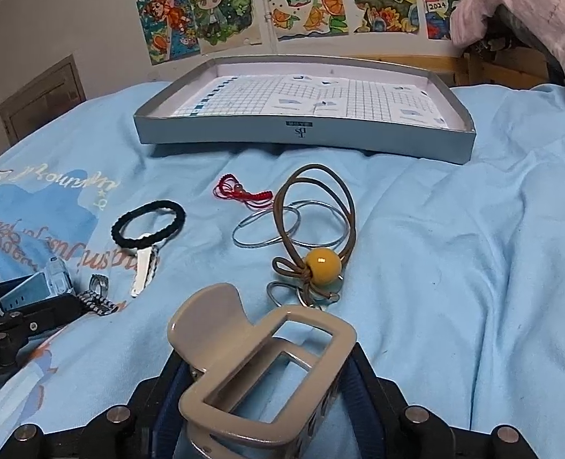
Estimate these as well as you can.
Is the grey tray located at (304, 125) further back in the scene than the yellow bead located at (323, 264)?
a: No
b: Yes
b
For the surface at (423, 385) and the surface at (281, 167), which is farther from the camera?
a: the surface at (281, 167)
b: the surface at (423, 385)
a
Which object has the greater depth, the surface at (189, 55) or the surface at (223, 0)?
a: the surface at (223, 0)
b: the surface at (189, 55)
b
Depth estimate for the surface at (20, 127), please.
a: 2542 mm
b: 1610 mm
b
